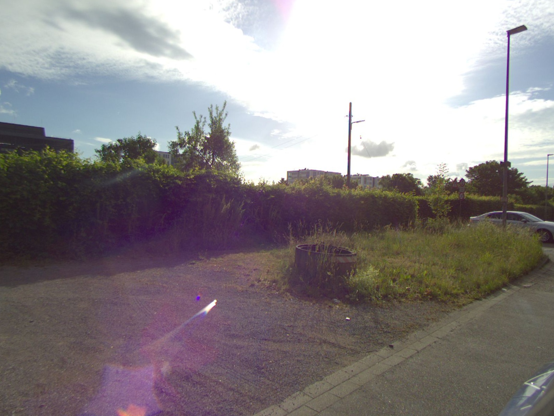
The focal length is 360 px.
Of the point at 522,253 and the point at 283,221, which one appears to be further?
the point at 283,221

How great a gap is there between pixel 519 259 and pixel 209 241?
8.16 m

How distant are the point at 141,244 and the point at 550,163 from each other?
178ft

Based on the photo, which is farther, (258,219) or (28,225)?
(258,219)

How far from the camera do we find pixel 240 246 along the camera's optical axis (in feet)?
32.5

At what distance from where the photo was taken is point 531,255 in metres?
9.86

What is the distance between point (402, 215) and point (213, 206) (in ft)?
44.1

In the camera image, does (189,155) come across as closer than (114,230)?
No

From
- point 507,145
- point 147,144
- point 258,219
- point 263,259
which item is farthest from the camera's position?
point 147,144

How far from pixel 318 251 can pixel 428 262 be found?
2513 millimetres

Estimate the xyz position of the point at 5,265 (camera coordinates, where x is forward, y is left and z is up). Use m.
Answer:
(6.22, 5.00, -1.02)

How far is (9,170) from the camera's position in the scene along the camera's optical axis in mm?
7146

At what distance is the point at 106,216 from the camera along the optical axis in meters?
8.31

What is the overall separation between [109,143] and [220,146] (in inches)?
284

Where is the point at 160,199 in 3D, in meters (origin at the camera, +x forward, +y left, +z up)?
(9.72, 3.24, 0.22)

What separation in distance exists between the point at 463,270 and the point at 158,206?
7.61 metres

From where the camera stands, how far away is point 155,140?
1939 cm

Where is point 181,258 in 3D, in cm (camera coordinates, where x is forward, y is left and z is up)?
(784, 213, -107)

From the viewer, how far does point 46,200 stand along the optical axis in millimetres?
7430

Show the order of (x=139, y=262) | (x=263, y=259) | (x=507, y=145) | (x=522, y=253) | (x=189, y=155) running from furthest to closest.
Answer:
(x=189, y=155), (x=507, y=145), (x=522, y=253), (x=263, y=259), (x=139, y=262)

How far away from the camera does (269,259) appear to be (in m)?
7.99

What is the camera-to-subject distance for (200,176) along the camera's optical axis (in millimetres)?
10755

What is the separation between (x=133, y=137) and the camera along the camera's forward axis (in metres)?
19.4
